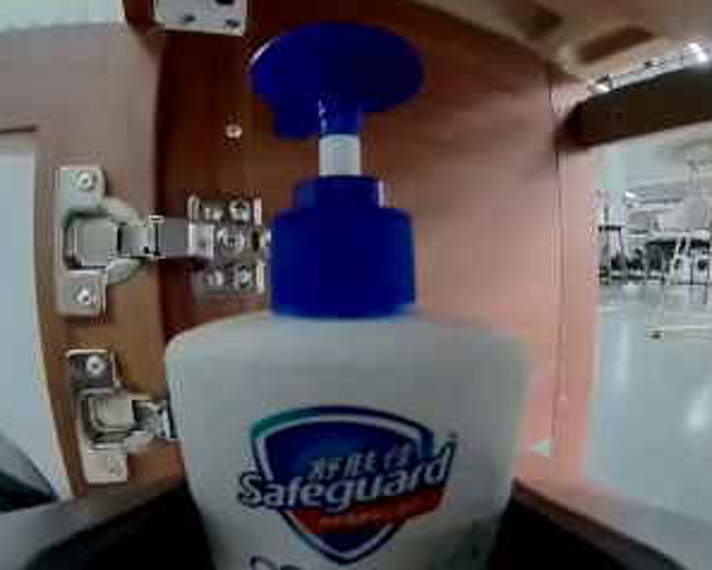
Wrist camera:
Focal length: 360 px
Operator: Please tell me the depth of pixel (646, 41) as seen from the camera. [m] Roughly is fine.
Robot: Around 0.23 metres
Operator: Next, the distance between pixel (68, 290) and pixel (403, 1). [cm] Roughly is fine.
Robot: Around 27 centimetres
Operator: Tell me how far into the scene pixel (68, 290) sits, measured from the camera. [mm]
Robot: Around 125 millimetres
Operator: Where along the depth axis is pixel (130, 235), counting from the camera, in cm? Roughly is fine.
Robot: Around 13 centimetres
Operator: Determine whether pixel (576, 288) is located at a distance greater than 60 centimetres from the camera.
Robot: No
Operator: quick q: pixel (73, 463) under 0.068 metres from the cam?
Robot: No
